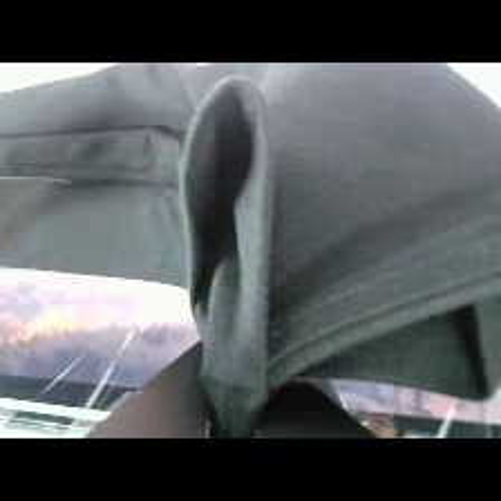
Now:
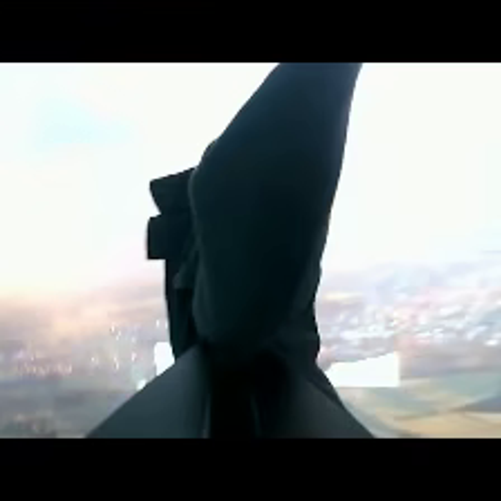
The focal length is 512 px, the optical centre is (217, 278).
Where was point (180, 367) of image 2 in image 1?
on the gripper
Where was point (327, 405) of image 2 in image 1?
on the gripper
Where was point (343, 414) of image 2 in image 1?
on the gripper
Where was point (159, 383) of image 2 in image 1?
on the gripper
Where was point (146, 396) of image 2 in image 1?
on the gripper
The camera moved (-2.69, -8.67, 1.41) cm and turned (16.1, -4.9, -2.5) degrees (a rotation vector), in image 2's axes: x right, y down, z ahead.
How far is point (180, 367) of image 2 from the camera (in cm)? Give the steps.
Match in image 1: it moves with the camera, so can't triangulate
Depth ≈ 13.4 cm
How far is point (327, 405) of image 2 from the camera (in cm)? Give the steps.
Match in image 1: it moves with the camera, so can't triangulate
Depth ≈ 11.2 cm
